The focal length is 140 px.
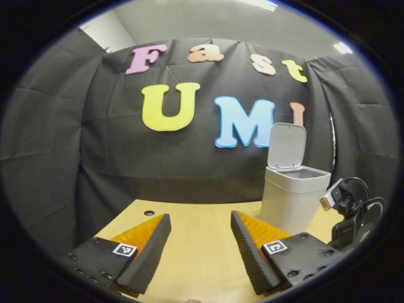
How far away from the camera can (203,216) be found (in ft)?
1.98

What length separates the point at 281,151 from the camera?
50.7 centimetres

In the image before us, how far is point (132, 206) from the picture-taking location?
633mm

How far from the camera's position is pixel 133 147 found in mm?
713

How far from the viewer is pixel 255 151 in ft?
2.52

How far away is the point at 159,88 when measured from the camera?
0.70 metres

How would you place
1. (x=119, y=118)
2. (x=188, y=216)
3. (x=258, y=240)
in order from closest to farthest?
(x=258, y=240), (x=188, y=216), (x=119, y=118)

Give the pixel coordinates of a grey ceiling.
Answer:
[198, 21]

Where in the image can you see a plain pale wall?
(108, 31)

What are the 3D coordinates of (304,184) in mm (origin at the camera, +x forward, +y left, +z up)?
(309, -309, -109)

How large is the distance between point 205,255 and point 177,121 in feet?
2.38

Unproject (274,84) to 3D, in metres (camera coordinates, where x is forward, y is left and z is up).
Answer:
(0.761, -0.531, 0.552)

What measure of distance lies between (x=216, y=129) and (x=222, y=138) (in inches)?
2.84

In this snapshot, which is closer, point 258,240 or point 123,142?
point 258,240

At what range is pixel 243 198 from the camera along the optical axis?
780mm

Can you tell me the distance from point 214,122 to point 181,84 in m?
0.33

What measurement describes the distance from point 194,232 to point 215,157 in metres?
0.46

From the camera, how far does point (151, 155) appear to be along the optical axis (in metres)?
0.72
